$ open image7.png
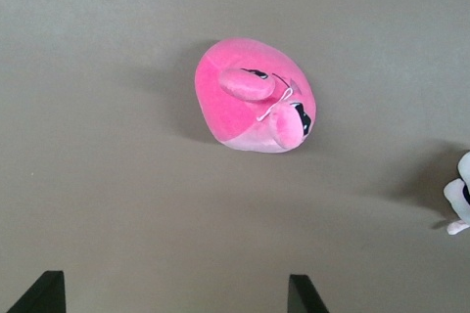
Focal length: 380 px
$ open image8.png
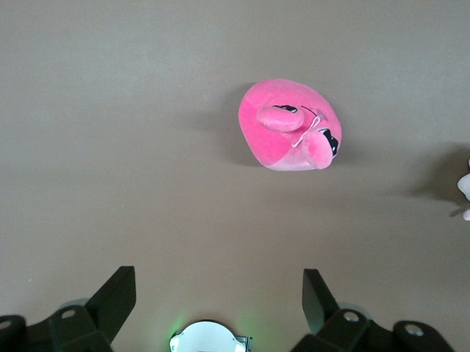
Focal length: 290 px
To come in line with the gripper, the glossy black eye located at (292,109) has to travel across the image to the left.
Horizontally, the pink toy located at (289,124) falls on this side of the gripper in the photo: right
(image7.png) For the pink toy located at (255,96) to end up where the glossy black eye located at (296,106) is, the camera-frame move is 0.05 m to the right, 0.01 m down and 0.02 m forward.
